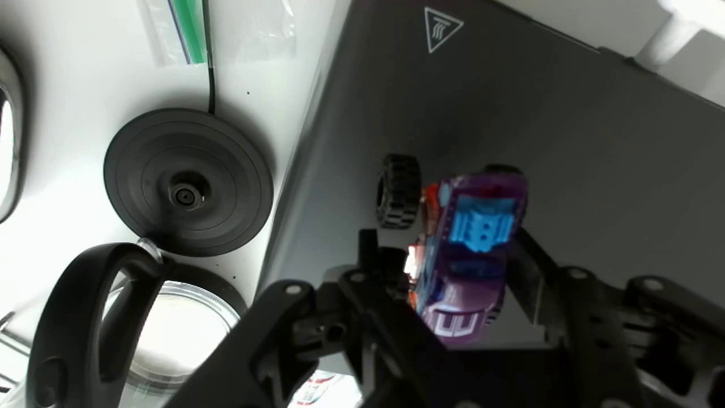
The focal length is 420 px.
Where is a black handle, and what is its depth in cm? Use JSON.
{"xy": [81, 353], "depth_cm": 26.7}
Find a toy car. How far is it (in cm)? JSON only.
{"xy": [472, 204], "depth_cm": 13.4}
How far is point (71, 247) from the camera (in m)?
0.40
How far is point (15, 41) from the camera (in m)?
0.32
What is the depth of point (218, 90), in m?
0.35
